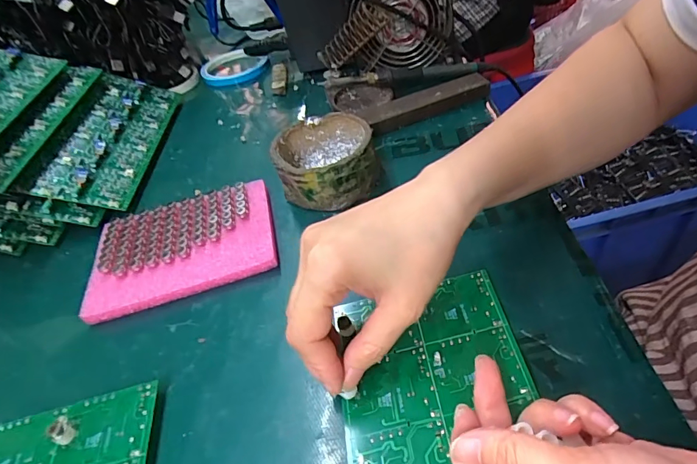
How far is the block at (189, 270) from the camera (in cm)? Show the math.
Edges: (88, 279), (273, 222)
Actual size ≈ 15.8 cm
Size in pixels = √((273 - 88)² + (279 - 222)²) = 194 px
Focal length ≈ 430 px
Depth = focal length × actual size / size in pixels = 430 × 15.8 / 194 = 35.0 cm
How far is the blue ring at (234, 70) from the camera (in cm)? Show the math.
Edges: (201, 77), (268, 58)
Actual size ≈ 9.4 cm
Size in pixels = √((268 - 201)² + (77 - 58)²) = 70 px
Depth = focal length × actual size / size in pixels = 430 × 9.4 / 70 = 57.7 cm
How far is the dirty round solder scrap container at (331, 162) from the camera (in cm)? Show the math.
Edges: (272, 163), (378, 163)
Actual size ≈ 9.4 cm
Size in pixels = 378 - 272 = 106 px
Depth = focal length × actual size / size in pixels = 430 × 9.4 / 106 = 38.1 cm
